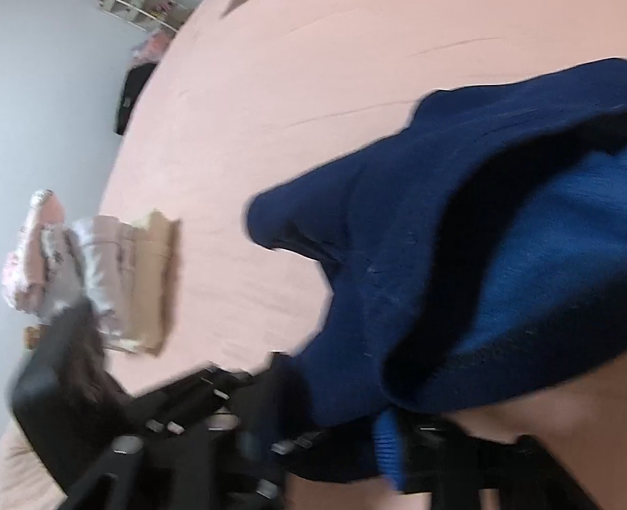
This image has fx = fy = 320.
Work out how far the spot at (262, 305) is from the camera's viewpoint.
Approx. 10.4 inches
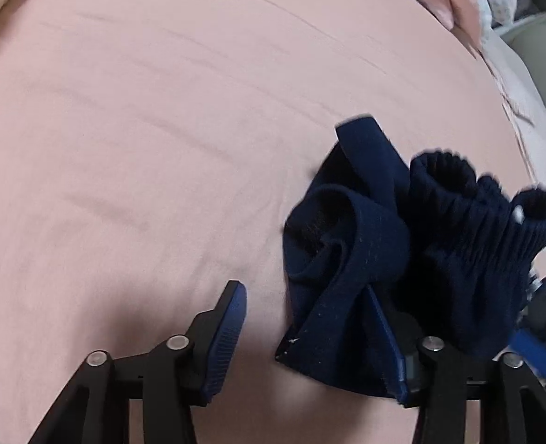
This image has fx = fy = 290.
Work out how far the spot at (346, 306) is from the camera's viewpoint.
Approx. 4.1 inches
